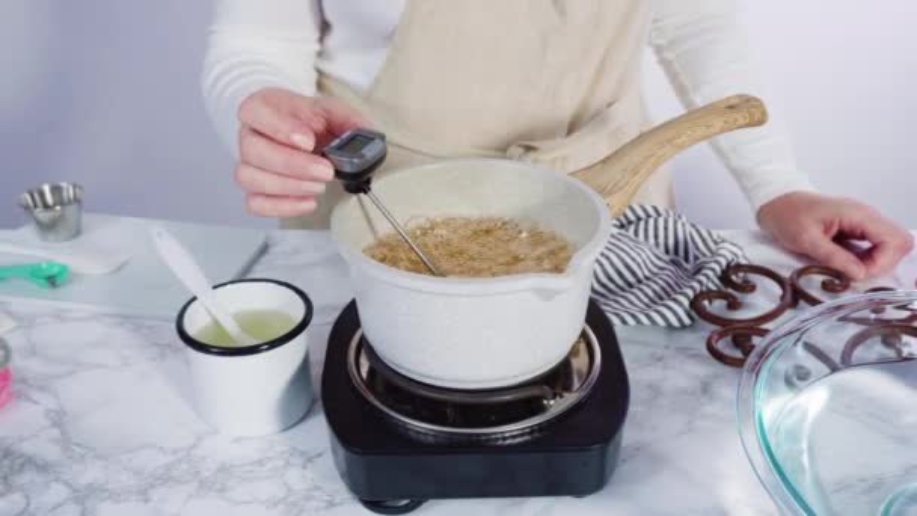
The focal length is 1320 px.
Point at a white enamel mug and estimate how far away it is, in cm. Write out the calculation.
Position in the image: (251, 368)
Edges: (249, 435), (252, 279)
Span in pixels = √((252 − 249)² + (435 − 279)²) = 156 px
Real span ≈ 9.3 cm
Distance = focal length × real span ÷ span in pixels = 1320 × 9.3 ÷ 156 = 78.7 cm
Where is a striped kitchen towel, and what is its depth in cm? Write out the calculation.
Position in the image: (658, 267)
Edges: (593, 297), (723, 239)
Span in pixels = √((723 − 593)² + (297 − 239)²) = 142 px
Real span ≈ 10.0 cm
Distance = focal length × real span ÷ span in pixels = 1320 × 10.0 ÷ 142 = 93.0 cm
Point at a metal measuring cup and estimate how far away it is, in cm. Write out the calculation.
Position in the image: (55, 210)
Edges: (27, 190), (79, 231)
Span in pixels = √((79 − 27)² + (231 − 190)²) = 66 px
Real span ≈ 5.0 cm
Distance = focal length × real span ÷ span in pixels = 1320 × 5.0 ÷ 66 = 100.0 cm
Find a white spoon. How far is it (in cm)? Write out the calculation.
Position in the image: (196, 282)
Edges: (153, 227), (246, 344)
Span in pixels = √((246 − 153)² + (344 − 227)²) = 149 px
Real span ≈ 9.2 cm
Distance = focal length × real span ÷ span in pixels = 1320 × 9.2 ÷ 149 = 81.5 cm
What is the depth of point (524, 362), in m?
0.733
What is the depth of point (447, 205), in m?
0.829
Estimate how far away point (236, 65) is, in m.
0.978
